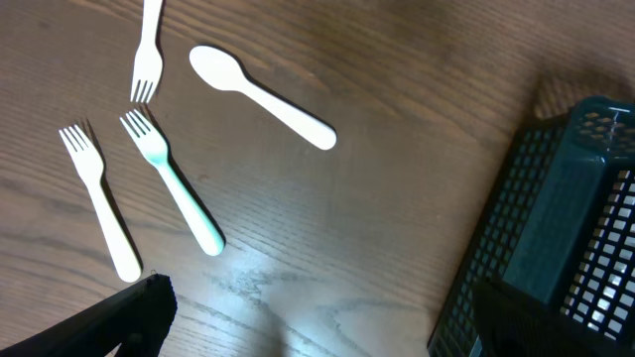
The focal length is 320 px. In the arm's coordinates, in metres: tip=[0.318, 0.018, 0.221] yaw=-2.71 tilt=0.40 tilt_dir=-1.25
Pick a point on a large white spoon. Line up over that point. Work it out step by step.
Large white spoon: pixel (216, 67)
Where the gripper would land: (307, 199)
Offset right in the image ≈ -0.088 m
Offset up in the image ≈ 0.129 m
Image right, in the arm's axes = (cos(yaw), sin(yaw)) = (cos(-2.71), sin(-2.71)) = (-0.908, -0.418)
Image up, in the arm's axes = (-sin(yaw), cos(yaw)) = (0.418, -0.908)
Move = offset right * image right + offset up * image up = -0.088 * (-0.908, -0.418) + 0.129 * (0.418, -0.908) = (0.134, -0.080) m
Goal = tip + move = (0.318, 0.018) + (0.134, -0.080) = (0.452, -0.062) m
Length of the move = sqrt(0.134^2 + (-0.080)^2) = 0.156 m
Lined up before moving (within 0.02 m)? 0.156 >= 0.02, so no
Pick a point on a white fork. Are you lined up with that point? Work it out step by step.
White fork: pixel (151, 143)
Where the gripper would land: (307, 199)
Offset right in the image ≈ -0.153 m
Offset up in the image ≈ 0.055 m
Image right, in the arm's axes = (cos(yaw), sin(yaw)) = (cos(-2.71), sin(-2.71)) = (-0.908, -0.418)
Image up, in the arm's axes = (-sin(yaw), cos(yaw)) = (0.418, -0.908)
Move = offset right * image right + offset up * image up = -0.153 * (-0.908, -0.418) + 0.055 * (0.418, -0.908) = (0.162, 0.014) m
Goal = tip + move = (0.318, 0.018) + (0.162, 0.014) = (0.480, 0.032) m
Length of the move = sqrt(0.162^2 + 0.014^2) = 0.163 m
Lined up (within 0.02 m)? 0.163 >= 0.02, so no
